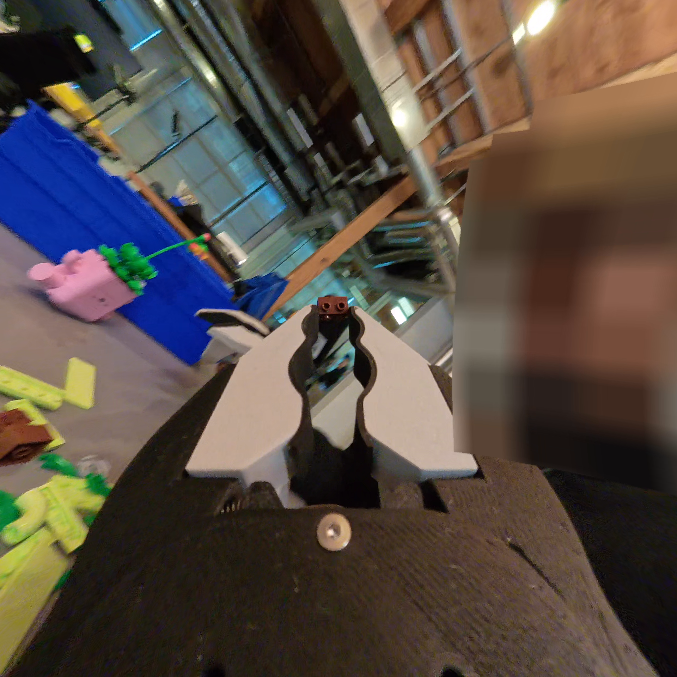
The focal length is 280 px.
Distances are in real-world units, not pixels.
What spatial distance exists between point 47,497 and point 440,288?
3786 millimetres

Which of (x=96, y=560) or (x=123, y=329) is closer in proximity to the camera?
(x=96, y=560)

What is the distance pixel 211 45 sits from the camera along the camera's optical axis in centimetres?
411.6

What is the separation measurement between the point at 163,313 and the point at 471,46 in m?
3.347

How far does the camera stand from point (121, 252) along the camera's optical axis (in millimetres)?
260

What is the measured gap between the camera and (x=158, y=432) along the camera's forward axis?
7.3cm

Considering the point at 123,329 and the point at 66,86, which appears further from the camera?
the point at 66,86

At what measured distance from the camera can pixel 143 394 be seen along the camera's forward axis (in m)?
0.255

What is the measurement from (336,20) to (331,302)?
10.059ft

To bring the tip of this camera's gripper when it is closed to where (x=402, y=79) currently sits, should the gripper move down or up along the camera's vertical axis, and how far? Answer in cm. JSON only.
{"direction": "up", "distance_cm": 207.6}

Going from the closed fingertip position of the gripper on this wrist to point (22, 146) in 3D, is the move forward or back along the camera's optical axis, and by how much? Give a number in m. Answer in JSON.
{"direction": "forward", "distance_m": 0.103}

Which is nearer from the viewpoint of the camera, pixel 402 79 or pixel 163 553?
pixel 163 553

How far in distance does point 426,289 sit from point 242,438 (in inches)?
155.05

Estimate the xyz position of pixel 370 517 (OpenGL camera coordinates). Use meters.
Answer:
(0.006, -0.033, -0.052)

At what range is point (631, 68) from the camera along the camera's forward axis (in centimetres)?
174.5

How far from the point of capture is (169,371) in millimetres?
329

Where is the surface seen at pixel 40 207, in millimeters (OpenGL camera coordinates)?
(-290, 127, -276)

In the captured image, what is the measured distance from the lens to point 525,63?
209.6 cm

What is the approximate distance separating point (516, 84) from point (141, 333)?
3.264 metres

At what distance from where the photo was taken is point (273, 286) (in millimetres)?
2139

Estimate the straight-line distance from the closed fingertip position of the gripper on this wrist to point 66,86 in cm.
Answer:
446.6

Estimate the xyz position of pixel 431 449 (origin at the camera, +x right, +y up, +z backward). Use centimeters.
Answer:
(2.2, -2.7, -6.8)

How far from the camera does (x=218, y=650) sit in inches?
1.50

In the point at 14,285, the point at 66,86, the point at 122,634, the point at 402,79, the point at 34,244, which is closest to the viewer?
the point at 122,634

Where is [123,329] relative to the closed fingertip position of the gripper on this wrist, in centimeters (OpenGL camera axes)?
(-24.0, -0.4, -16.4)

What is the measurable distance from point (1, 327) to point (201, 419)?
212mm

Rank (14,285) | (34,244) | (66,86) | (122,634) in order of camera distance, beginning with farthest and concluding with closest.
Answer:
(66,86), (34,244), (14,285), (122,634)
